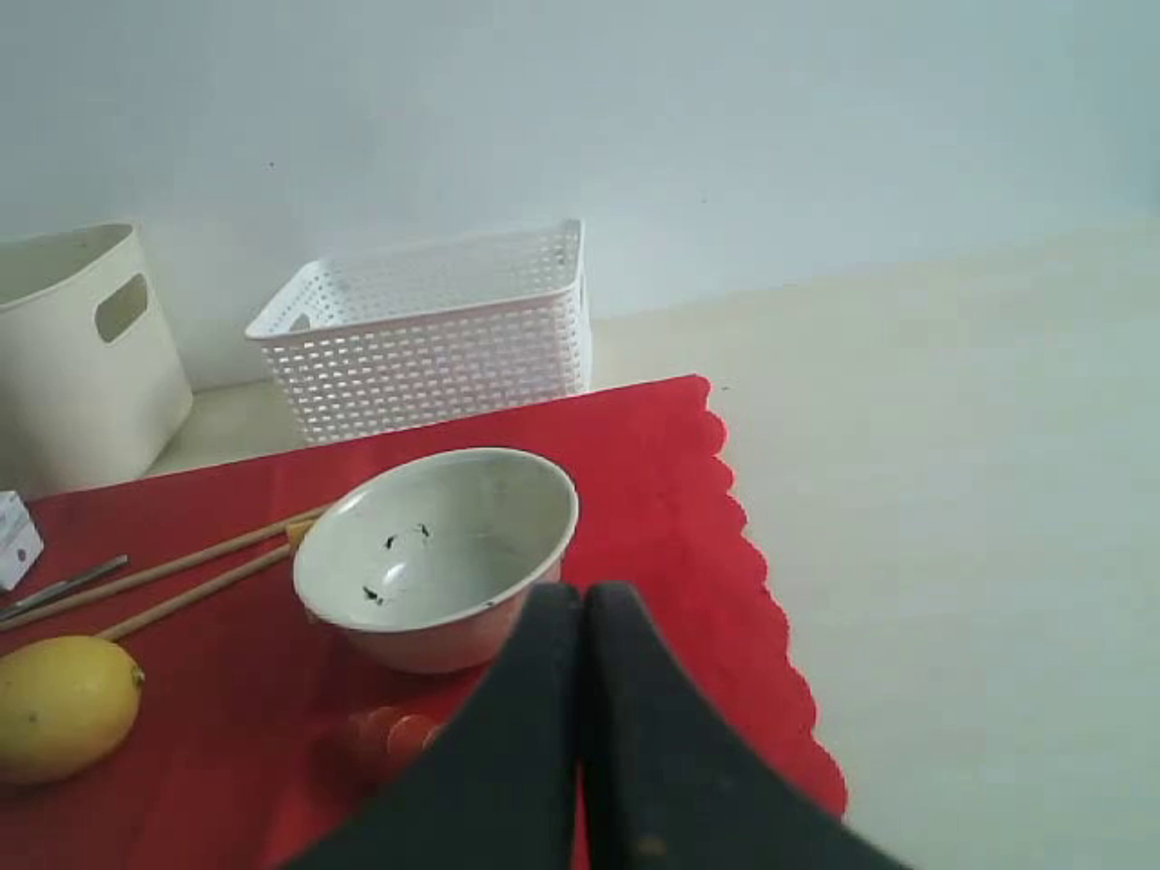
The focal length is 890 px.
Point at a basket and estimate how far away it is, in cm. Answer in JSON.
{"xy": [425, 334], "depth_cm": 54.5}
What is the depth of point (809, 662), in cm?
36.4
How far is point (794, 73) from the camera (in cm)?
61.0
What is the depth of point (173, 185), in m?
0.649
